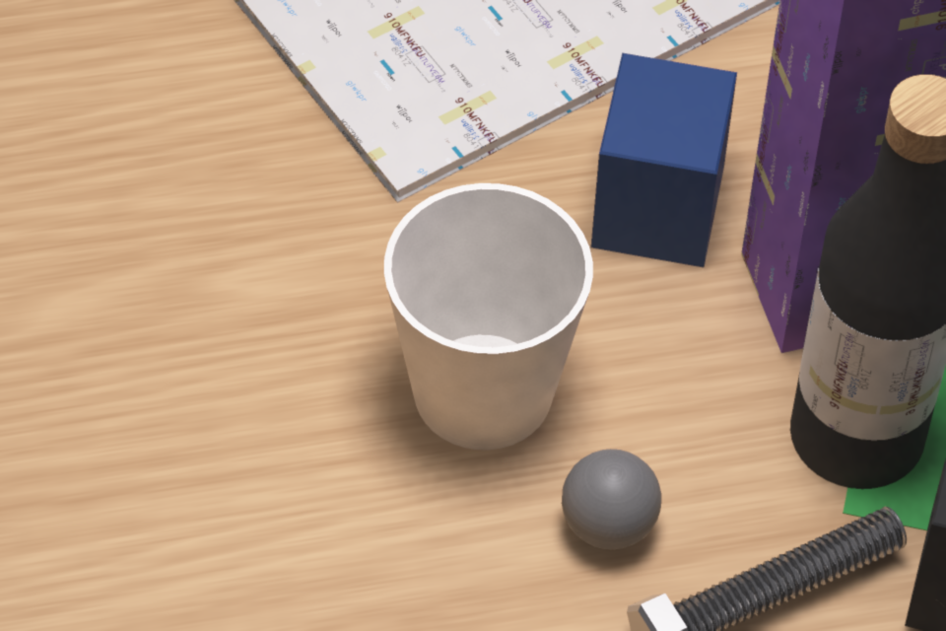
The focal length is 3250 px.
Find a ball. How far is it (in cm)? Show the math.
Position in the image: (611, 499)
Edge pixels: (590, 453), (632, 544)
Size in pixels = sqrt((632 - 590)^2 + (544 - 453)^2) = 100 px
Physical size: about 4.2 cm
Depth = focal length * physical size / size in pixels = 3250 * 4.2 / 100 = 136.5 cm
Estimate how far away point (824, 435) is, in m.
1.396
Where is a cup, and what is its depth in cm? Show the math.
Position in the image: (486, 297)
Edge pixels: (468, 186), (529, 435)
Size in pixels = sqrt((529 - 468)^2 + (435 - 186)^2) = 256 px
Physical size: about 11.6 cm
Depth = focal length * physical size / size in pixels = 3250 * 11.6 / 256 = 147.3 cm
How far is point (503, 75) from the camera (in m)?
1.534
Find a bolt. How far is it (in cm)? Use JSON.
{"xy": [775, 578], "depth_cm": 136.6}
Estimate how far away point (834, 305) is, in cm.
132.7
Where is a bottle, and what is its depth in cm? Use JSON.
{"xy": [880, 308], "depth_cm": 130.7}
